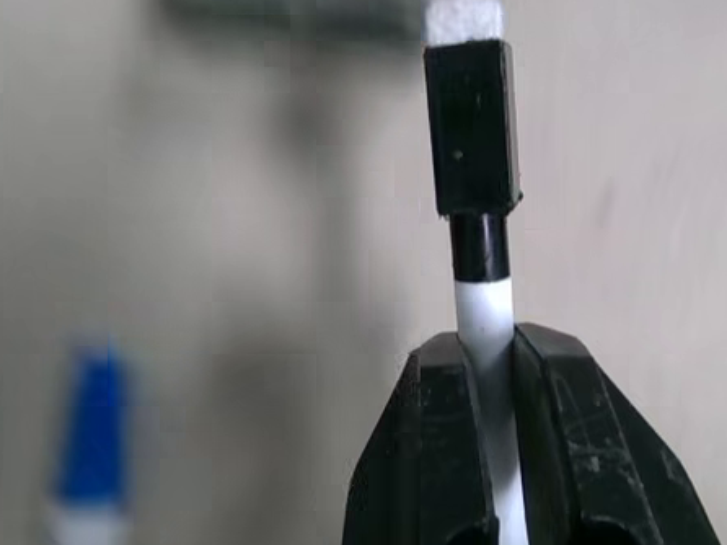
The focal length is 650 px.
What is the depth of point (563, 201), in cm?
16.3
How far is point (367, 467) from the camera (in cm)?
7.1
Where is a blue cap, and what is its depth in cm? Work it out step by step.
Position in the image: (92, 478)
Edge pixels: (91, 351), (91, 505)
Size in pixels = 505 − 351 = 154 px
Actual size ≈ 3.6 cm
Distance from the camera = focal length × actual size ÷ size in pixels = 650 × 3.6 ÷ 154 = 15.2 cm
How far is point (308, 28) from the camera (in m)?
0.15
